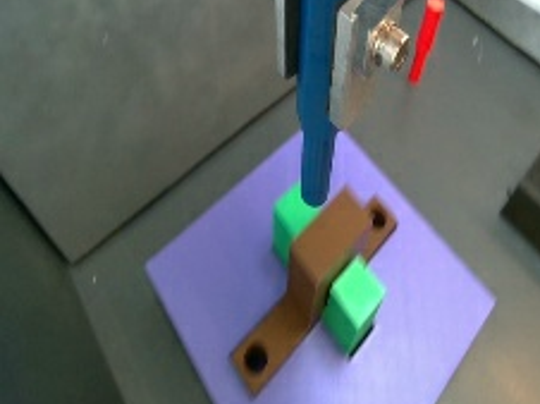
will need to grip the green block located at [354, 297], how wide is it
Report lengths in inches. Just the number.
1.3
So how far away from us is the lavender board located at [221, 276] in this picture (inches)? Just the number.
13.2
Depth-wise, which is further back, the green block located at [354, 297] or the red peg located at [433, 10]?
red peg
